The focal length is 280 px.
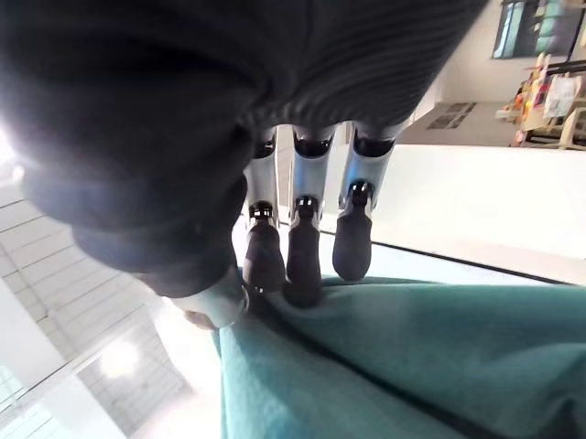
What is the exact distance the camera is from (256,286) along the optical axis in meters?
0.118

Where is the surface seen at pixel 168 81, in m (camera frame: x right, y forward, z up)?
(-0.018, 0.042, 0.023)

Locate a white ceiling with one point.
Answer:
[120,361]

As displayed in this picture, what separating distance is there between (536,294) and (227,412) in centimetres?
12.3

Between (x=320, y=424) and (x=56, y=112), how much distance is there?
0.342 feet

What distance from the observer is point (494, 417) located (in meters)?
0.093

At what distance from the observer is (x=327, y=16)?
0.047 meters

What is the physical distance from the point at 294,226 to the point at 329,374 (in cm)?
6.6

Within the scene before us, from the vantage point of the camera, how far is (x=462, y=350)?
100 mm

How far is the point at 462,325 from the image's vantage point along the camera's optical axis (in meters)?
0.104

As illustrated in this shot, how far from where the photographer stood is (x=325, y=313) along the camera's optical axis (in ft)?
0.371

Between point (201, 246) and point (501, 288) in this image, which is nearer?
point (201, 246)

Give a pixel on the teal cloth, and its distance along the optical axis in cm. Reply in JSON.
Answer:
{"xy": [439, 365], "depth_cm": 9.9}

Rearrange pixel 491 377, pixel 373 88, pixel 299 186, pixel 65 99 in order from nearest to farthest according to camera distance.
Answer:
pixel 65 99 → pixel 373 88 → pixel 491 377 → pixel 299 186

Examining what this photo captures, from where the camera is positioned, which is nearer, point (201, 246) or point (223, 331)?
point (201, 246)

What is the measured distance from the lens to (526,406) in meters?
0.093

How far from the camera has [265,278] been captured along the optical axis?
0.389 feet

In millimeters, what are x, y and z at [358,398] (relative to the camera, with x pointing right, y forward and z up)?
(25, 96, -58)
